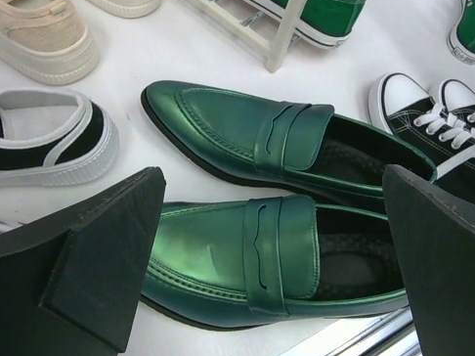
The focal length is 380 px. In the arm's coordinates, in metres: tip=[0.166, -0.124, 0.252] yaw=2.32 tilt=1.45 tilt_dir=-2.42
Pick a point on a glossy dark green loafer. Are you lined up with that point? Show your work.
Glossy dark green loafer: pixel (237, 265)
Where the gripper would land if lowered vertically: (217, 275)
Gap right in the picture ≈ 0.015 m
Gap up in the picture ≈ 0.007 m
Picture right, in the arm's axes = (cos(yaw), sin(yaw)) = (cos(2.32), sin(2.32)) = (-0.681, 0.732)
Picture up, in the arm's axes = (-sin(yaw), cos(yaw)) = (-0.732, -0.681)
Move = gap right × picture right + gap up × picture up = 0.015 × (-0.681, 0.732) + 0.007 × (-0.732, -0.681) = (-0.015, 0.006) m
Target = tip + move = (0.166, -0.124) + (-0.015, 0.006) = (0.151, -0.118) m
Length of the move = √((-0.015)² + 0.006²) = 0.016 m
Lined up (within 0.02 m)? 0.016 < 0.02, so yes
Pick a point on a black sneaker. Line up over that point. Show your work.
Black sneaker: pixel (472, 172)
Where the gripper would land if lowered vertically: (217, 275)
Gap right in the picture ≈ 0.265 m
Gap up in the picture ≈ 0.119 m
Picture right, in the arm's axes = (cos(yaw), sin(yaw)) = (cos(2.32), sin(2.32)) = (-0.681, 0.732)
Picture up, in the arm's axes = (-sin(yaw), cos(yaw)) = (-0.732, -0.681)
Move = gap right × picture right + gap up × picture up = 0.265 × (-0.681, 0.732) + 0.119 × (-0.732, -0.681) = (-0.268, 0.113) m
Target = tip + move = (0.166, -0.124) + (-0.268, 0.113) = (-0.102, -0.011) m
Length of the move = √((-0.268)² + 0.113²) = 0.291 m
Already lined up (within 0.02 m)? 0.291 ≥ 0.02, so no
